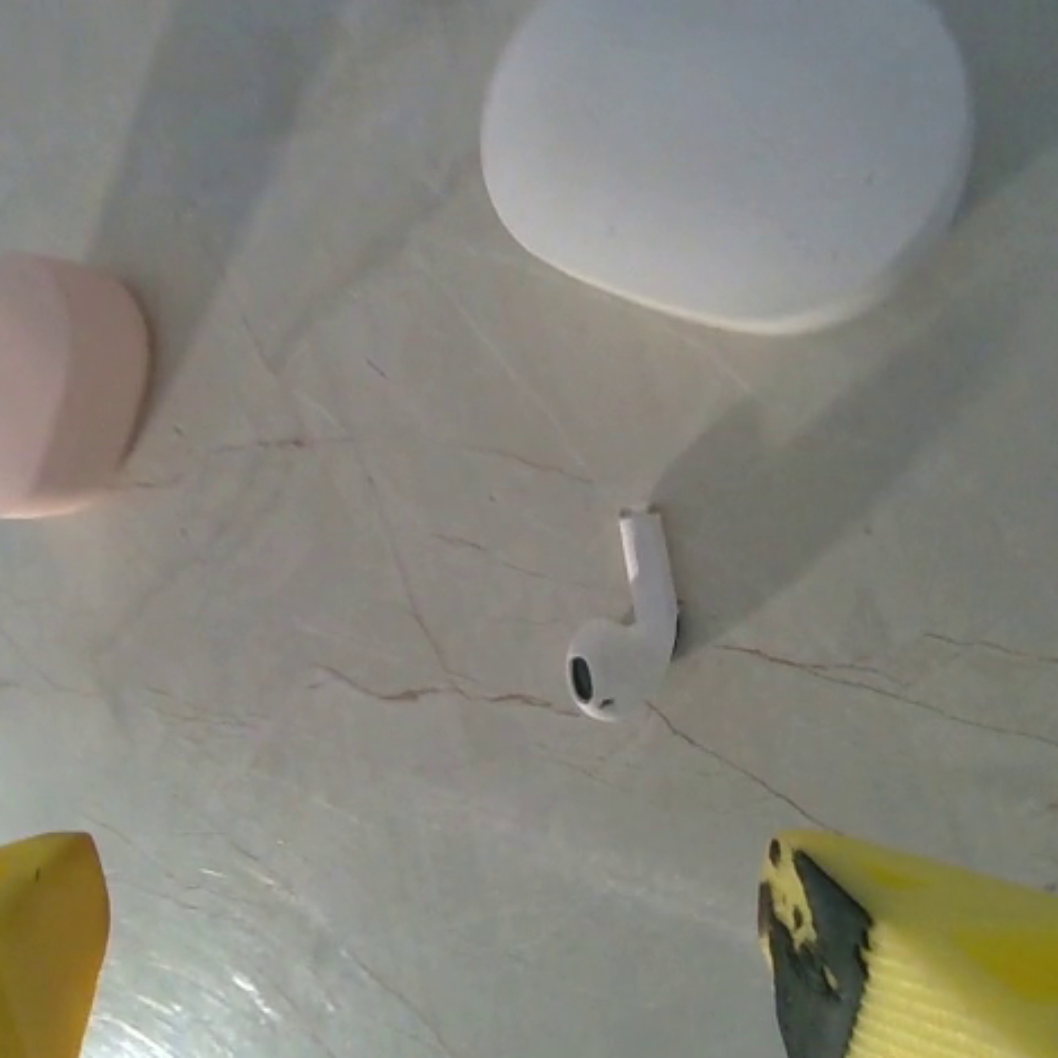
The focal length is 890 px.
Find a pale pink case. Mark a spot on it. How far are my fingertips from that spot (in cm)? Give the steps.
Where the fingertips would meet: pixel (430, 878), depth: about 9.3 cm
Pale pink case: pixel (53, 350), depth: about 18.0 cm
Ahead = object depth - fingertip depth = 18.0 - 9.3 = 8.7 cm
Right of the fingertips: about -7.5 cm
Down from the fingertips: about -7.5 cm
Distance = sqrt(ahead^2 + right^2 + down^2) = sqrt(8.7^2 + (-7.5)^2 + (-7.5)^2) = 13.7 cm
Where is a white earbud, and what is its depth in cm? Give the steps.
Pixel: (614, 659)
Opposite edges: (594, 718), (664, 537)
Apparent span = sqrt((664 - 594)^2 + (718 - 537)^2) = 194 px
Real span: about 3.0 cm
Depth = focal length * real span / apparent span = 890 * 3.0 / 194 = 13.8 cm
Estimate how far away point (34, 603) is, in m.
0.232
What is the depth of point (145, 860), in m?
0.216
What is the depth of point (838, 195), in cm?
9.6
